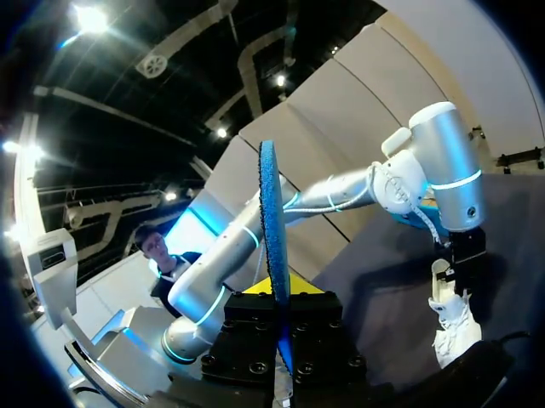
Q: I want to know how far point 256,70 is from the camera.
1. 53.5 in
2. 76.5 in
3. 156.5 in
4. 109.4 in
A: 3
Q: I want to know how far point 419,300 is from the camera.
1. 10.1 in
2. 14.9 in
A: 2
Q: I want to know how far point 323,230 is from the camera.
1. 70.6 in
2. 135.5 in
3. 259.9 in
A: 1
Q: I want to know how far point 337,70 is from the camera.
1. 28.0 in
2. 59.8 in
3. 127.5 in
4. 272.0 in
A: 2
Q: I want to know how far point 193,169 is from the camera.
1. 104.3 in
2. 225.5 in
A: 2
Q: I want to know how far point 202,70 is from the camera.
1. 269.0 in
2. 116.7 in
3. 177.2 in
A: 2
